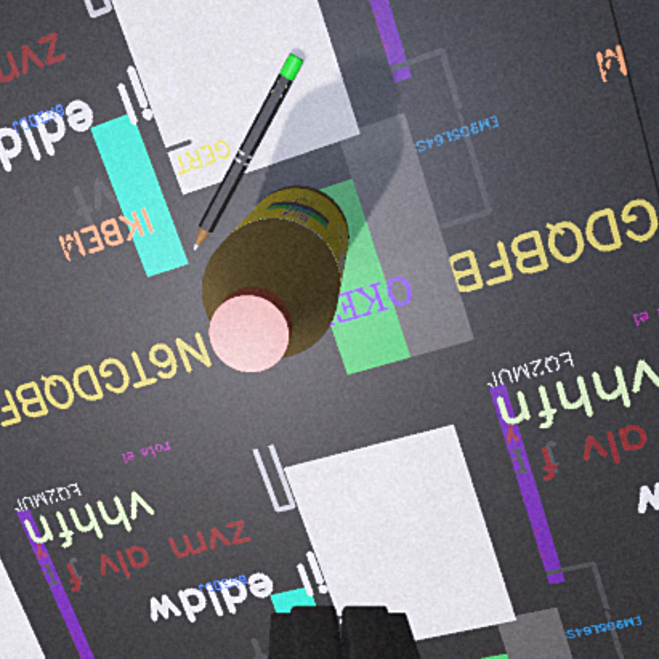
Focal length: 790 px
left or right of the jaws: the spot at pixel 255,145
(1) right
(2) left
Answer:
(2) left
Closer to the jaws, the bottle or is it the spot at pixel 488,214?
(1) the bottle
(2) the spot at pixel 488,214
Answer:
(1) the bottle
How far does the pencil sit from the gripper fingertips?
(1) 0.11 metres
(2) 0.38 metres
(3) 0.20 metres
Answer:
(2) 0.38 metres
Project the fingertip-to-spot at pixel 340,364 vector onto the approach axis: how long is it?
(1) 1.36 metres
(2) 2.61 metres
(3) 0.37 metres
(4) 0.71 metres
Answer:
(3) 0.37 metres
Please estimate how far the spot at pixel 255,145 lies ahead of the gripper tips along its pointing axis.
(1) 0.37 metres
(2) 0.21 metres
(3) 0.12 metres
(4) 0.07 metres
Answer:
(1) 0.37 metres
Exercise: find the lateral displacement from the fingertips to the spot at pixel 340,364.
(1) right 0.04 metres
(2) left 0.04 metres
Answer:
(1) right 0.04 metres
